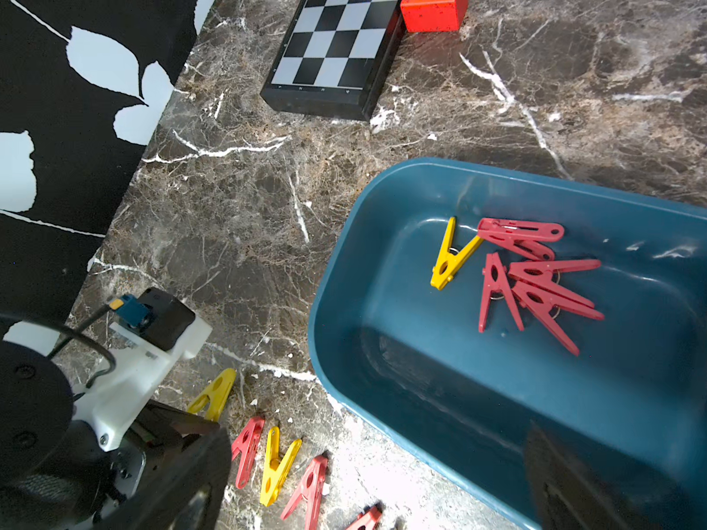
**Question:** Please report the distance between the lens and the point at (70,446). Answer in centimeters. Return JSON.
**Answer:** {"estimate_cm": 18.5}

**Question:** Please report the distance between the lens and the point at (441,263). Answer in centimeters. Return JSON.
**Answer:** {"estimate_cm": 23.4}

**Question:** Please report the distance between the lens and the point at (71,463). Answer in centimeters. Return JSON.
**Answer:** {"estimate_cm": 18.1}

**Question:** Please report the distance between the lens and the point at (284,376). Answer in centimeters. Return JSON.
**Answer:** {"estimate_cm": 28.9}

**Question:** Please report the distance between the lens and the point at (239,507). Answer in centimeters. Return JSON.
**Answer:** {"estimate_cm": 27.5}

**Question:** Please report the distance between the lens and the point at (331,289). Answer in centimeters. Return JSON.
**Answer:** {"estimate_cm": 22.1}

